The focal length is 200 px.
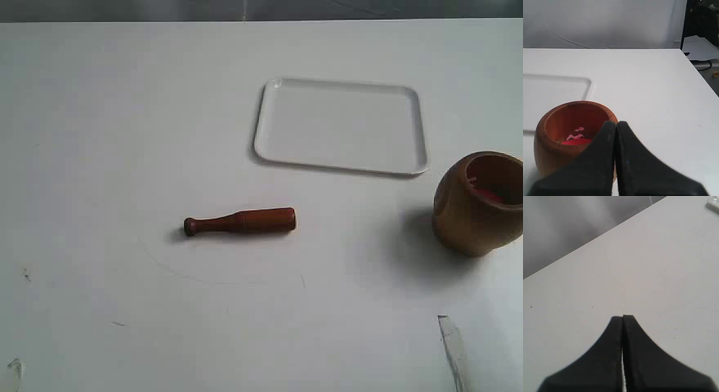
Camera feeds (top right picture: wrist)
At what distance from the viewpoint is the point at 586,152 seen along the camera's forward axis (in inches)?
3.19

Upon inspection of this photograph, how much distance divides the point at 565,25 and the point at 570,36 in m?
0.044

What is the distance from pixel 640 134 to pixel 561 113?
0.170 metres

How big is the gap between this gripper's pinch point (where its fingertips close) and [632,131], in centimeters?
2.5

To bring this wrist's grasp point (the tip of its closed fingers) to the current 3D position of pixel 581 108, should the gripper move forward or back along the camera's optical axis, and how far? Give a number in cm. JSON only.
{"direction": "forward", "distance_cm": 14.6}

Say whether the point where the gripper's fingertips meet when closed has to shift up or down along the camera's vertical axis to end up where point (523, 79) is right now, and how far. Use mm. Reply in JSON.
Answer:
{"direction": "up", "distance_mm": 75}

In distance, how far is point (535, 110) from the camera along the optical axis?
409 millimetres

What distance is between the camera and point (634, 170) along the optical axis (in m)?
0.067

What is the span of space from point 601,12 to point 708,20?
273.5 centimetres

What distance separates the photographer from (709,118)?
0.420 meters

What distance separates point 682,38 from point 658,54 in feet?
0.513

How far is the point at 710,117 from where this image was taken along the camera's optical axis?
0.425 m

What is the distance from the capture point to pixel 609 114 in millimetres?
250

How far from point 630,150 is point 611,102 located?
1.194 ft

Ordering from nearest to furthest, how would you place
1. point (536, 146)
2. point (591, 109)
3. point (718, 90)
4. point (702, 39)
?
point (536, 146) < point (591, 109) < point (718, 90) < point (702, 39)

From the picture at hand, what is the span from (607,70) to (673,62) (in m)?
0.216

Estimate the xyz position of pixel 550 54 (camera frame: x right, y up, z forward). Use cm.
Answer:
(-22.9, 14.0, 63.8)

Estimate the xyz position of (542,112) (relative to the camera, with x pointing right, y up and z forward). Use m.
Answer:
(-0.159, -0.029, 0.406)

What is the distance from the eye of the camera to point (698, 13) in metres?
2.954

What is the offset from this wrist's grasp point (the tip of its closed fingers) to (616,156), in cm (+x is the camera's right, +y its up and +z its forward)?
(0.1, -0.1, -1.9)

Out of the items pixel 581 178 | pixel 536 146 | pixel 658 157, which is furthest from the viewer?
pixel 658 157

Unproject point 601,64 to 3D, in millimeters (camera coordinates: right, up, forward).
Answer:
(-60, 103, 602)

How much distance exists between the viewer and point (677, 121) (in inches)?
16.07

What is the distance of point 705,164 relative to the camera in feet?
1.077

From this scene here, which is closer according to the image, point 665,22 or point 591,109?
point 591,109

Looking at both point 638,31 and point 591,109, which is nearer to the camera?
point 591,109

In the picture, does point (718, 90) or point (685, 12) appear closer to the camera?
point (685, 12)
